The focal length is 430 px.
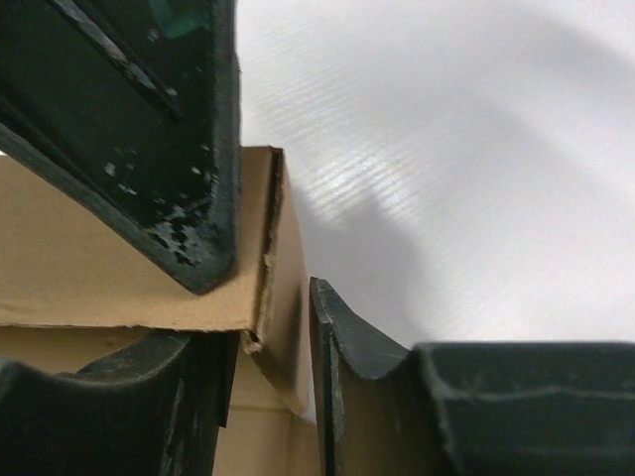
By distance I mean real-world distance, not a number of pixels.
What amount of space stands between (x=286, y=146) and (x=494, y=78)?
0.116 metres

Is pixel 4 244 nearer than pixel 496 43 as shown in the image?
Yes

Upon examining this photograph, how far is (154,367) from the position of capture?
72mm

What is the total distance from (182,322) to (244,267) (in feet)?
0.058

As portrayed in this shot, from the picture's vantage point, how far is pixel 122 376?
65 mm

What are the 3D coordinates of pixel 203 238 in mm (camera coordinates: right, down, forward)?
(-23, 0, 86)

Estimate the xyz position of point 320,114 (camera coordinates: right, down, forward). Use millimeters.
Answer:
(1, -65, 227)

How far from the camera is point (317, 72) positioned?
24.0 centimetres

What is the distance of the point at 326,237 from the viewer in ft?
0.645

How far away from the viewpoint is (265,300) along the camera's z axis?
0.094 meters

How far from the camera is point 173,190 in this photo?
0.081 metres

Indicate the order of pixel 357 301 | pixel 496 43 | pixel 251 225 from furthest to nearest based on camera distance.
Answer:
pixel 496 43
pixel 357 301
pixel 251 225

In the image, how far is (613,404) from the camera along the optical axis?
0.108ft

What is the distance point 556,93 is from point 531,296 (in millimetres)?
113

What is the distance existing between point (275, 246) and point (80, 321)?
46 mm

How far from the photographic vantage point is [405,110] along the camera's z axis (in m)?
0.225

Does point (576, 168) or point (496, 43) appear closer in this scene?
point (576, 168)
